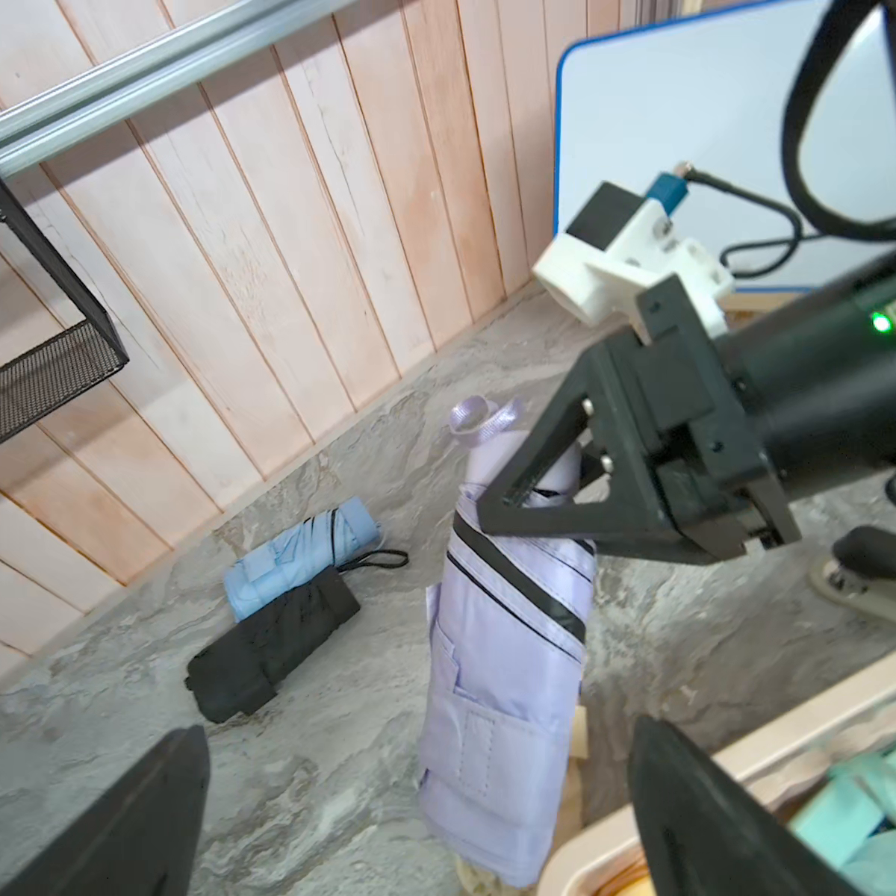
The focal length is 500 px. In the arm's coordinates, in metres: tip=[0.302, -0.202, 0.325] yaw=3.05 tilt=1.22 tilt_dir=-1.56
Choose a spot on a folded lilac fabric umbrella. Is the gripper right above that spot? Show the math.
Folded lilac fabric umbrella: pixel (507, 658)
Where the gripper would land: (510, 837)
Error right in the picture ≈ 0.009 m
Error up in the picture ≈ 0.047 m
Picture right, in the arm's axes = (cos(yaw), sin(yaw)) = (cos(3.05), sin(3.05)) = (-0.996, 0.091)
Picture up, in the arm's axes = (-sin(yaw), cos(yaw)) = (-0.091, -0.996)
Move = error right × picture right + error up × picture up = 0.009 × (-0.996, 0.091) + 0.047 × (-0.091, -0.996) = (-0.013, -0.046) m
New position = tip + move = (0.302, -0.202) + (-0.013, -0.046) = (0.289, -0.248) m
Distance to move = √((-0.013)² + (-0.046)²) = 0.048 m
Lined up (within 0.02 m)? 0.048 ≥ 0.02, so no
